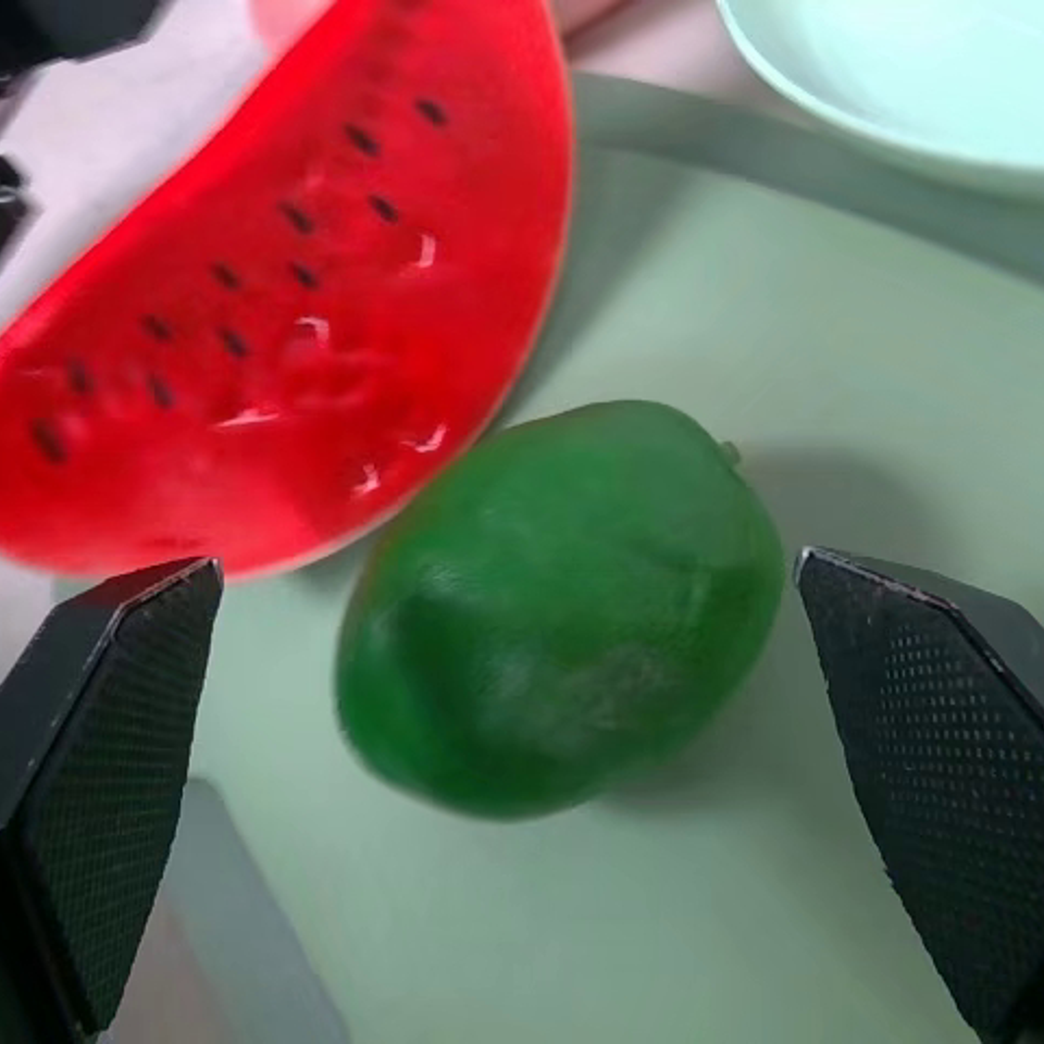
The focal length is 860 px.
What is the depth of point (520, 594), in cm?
11.3
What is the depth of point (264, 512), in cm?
18.0
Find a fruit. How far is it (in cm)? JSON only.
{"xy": [575, 601], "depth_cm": 11.2}
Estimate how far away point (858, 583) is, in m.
0.089
